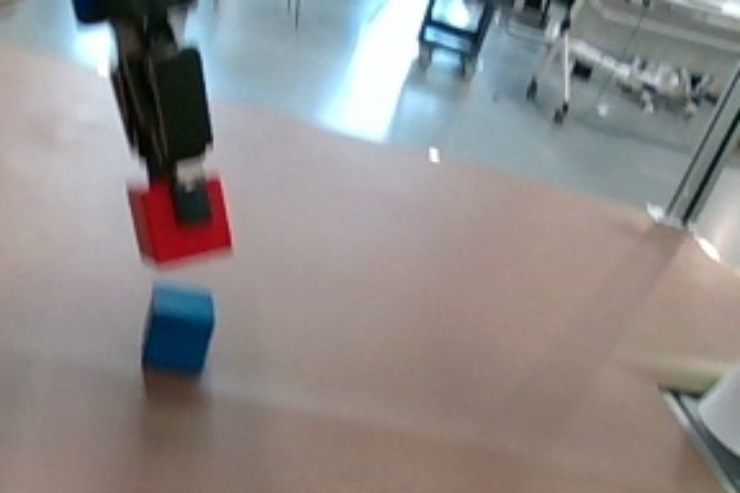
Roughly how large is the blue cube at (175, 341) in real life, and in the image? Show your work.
Physical size ≈ 7.2 cm
Edges: (169, 372), (188, 286)
Apparent size = √((188 - 169)² + (372 - 286)²) = 88 px
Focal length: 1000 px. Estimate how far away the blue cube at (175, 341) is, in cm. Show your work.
Depth = focal length · physical size / apparent size = 1000 · 7.2 / 88 = 81.8 cm
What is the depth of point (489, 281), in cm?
118.8
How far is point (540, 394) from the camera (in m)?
0.963
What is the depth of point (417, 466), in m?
0.798
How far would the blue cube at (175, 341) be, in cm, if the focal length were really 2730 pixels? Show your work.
Depth = focal length · physical size / apparent size = 2730 · 7.2 / 88 = 223.4 cm
